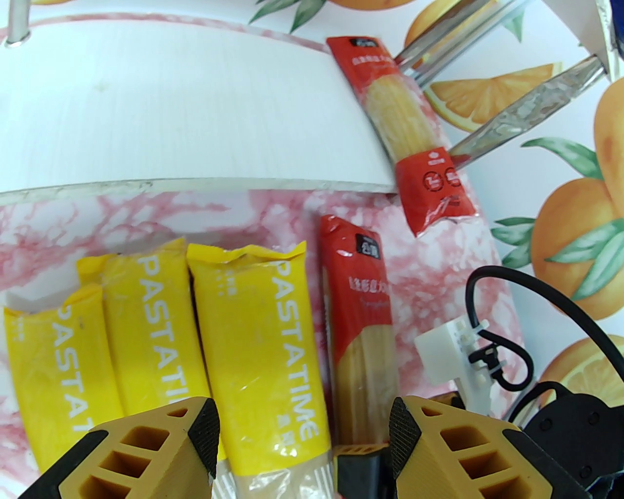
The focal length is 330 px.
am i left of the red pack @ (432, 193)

Yes.

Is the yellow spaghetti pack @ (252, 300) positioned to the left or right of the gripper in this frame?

Left.

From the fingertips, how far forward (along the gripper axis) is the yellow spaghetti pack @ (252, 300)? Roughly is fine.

~0.11 m.

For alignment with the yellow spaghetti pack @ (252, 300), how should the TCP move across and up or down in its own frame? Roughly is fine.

0.02 m to the left; 0.04 m down.

